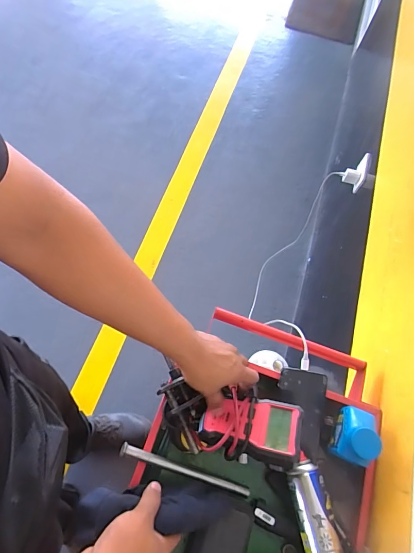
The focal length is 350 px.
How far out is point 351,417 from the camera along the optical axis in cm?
51.9

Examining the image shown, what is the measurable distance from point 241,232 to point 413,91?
0.768 m

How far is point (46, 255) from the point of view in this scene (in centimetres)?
31.5

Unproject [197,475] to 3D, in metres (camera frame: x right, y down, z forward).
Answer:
(-0.014, 0.299, 0.531)

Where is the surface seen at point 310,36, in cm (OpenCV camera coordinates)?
(60.7, -140.1, 206.1)

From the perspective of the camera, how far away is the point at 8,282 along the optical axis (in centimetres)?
115.0

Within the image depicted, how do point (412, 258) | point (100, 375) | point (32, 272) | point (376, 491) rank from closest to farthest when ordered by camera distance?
point (32, 272)
point (376, 491)
point (412, 258)
point (100, 375)

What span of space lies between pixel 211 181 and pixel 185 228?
0.282 metres

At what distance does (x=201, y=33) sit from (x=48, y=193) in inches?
83.43

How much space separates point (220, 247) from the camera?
152.9 cm

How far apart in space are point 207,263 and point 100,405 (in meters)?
0.676

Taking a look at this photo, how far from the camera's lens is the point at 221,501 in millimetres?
496

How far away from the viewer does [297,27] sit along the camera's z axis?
6.892 ft

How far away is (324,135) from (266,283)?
2.968 ft

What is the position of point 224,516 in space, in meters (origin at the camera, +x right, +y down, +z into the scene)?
(0.024, 0.329, 0.485)

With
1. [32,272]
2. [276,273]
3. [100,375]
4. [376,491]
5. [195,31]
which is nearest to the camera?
[32,272]

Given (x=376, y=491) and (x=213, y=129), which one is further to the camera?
(x=213, y=129)

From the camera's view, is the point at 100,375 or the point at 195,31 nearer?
the point at 100,375

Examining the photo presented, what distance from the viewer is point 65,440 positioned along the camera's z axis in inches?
19.66

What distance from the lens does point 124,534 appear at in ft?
1.280

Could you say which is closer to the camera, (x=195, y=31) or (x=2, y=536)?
(x=2, y=536)

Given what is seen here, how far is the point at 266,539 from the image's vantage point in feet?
1.796

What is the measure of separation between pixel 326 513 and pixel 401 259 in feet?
1.630
